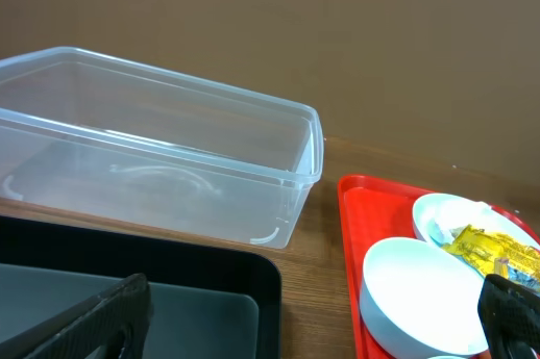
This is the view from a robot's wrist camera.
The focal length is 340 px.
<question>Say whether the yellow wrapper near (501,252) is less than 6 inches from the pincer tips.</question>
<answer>no</answer>
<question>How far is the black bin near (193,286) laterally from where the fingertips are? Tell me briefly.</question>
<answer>4.0 inches left, more or less.</answer>
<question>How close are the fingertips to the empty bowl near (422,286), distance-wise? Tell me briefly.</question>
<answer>approx 10.5 inches</answer>
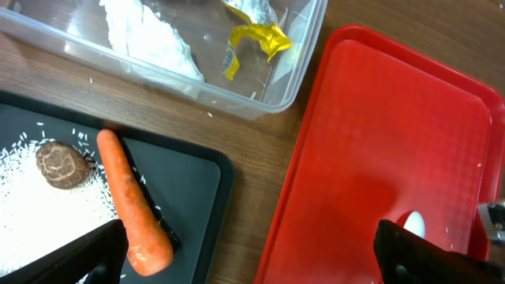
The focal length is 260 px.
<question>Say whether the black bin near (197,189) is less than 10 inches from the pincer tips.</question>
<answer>yes</answer>
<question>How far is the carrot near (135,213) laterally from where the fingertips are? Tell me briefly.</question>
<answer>4.4 inches left, more or less.</answer>
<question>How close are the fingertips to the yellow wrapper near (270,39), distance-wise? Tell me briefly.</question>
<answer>approx 9.4 inches</answer>
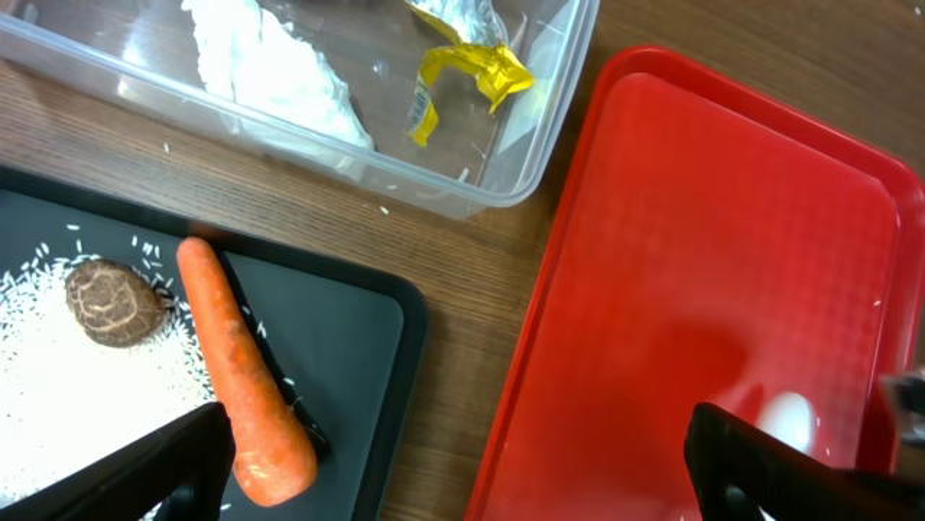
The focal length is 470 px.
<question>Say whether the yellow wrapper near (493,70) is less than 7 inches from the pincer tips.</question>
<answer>no</answer>
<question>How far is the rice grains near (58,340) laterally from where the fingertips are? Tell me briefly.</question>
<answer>8.5 inches left, more or less.</answer>
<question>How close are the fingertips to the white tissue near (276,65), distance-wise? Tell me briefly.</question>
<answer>approx 8.7 inches</answer>
